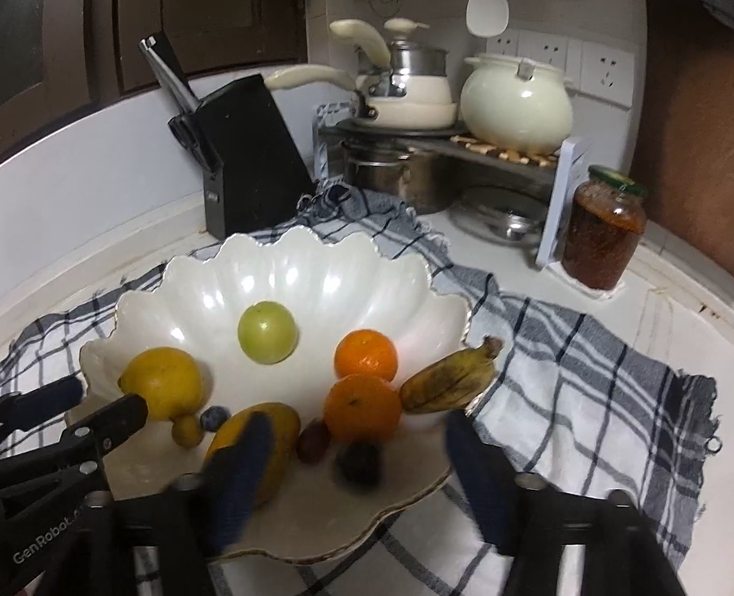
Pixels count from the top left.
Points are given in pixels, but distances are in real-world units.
Any idea how far pixel (381, 589) is from pixel (139, 210)? Tell me briefly.
Answer:
Roughly 550 mm.
Does pixel (458, 557) appear deeper in the image than pixel (544, 142)? True or false?
Answer:
False
How far from the camera would you say pixel (139, 210) is? Tell me briefly.
Answer:
Somewhere near 417 mm.
Tell me the distance between pixel (512, 316) and pixel (408, 503). Tell me briefly.
Answer:
Best guess: 228 mm.
Distance of pixel (479, 301) from the lens? Tell me briefly.
Answer:
315 mm, roughly.
Depth of pixel (512, 316) from the viewer? Answer in a sentence.
Answer:
It's 301 mm away.
Are the camera and pixel (408, 503) more than 230 mm apart? True or false?
Answer:
False
